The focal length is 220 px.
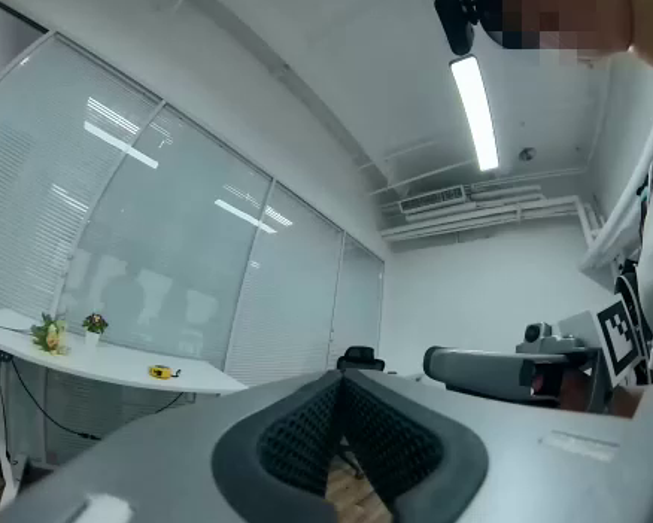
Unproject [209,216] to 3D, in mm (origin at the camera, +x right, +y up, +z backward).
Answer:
(-821, 309, -1483)

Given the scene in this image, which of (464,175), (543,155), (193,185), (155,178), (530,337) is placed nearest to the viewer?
(530,337)

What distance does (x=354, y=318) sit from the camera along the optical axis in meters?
2.614

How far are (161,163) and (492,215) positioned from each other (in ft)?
11.114

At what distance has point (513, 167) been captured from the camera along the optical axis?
85.81 inches

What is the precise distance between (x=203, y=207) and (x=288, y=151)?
1.061 metres

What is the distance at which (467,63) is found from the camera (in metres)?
1.043

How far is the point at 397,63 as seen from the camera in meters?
1.636

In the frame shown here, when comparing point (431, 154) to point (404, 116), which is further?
point (431, 154)

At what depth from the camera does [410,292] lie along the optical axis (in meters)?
3.131

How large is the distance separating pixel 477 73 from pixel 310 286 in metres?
2.226

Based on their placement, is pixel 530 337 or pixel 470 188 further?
pixel 470 188

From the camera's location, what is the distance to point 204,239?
56.98 inches

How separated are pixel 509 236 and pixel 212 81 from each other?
3.849 meters

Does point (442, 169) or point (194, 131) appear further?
point (442, 169)

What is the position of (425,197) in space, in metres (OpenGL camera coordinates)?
(1.304, 0.855, -2.741)

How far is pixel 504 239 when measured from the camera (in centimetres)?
259.4

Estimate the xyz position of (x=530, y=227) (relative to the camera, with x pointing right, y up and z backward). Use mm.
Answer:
(2822, 476, -2413)

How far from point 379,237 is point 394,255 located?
45.6 centimetres

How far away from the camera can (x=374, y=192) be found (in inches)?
123.23

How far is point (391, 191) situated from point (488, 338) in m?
2.510

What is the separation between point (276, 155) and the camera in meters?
1.966

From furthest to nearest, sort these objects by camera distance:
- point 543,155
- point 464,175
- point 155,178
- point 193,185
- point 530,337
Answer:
point 464,175
point 543,155
point 193,185
point 155,178
point 530,337
